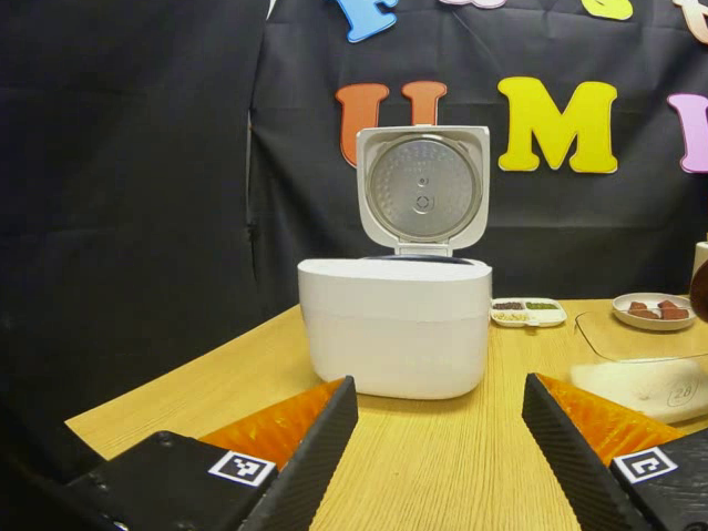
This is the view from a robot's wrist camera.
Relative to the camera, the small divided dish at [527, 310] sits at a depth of 69.0cm.
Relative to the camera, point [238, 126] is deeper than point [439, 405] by 55.3cm.
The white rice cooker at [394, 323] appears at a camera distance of 38.4cm.
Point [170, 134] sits 78.3cm from the camera.
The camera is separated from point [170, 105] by 75.5cm.
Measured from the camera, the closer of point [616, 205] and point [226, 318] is point [616, 205].
